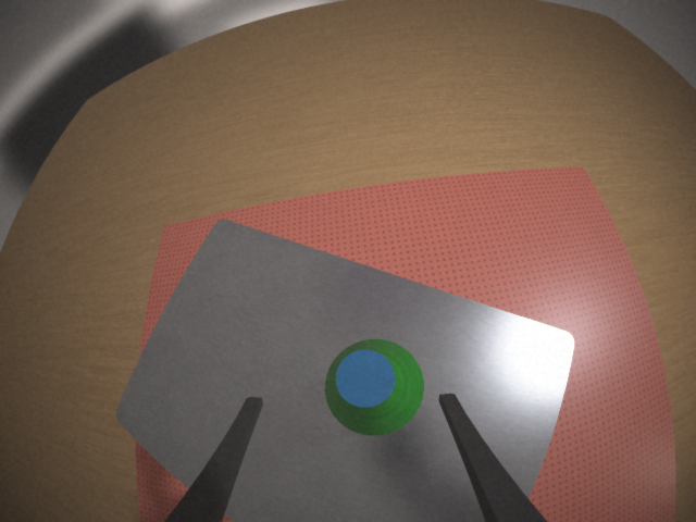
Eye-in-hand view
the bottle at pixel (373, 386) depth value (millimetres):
147
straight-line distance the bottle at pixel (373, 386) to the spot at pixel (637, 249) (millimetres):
1739
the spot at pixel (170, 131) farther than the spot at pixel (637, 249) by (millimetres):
1044
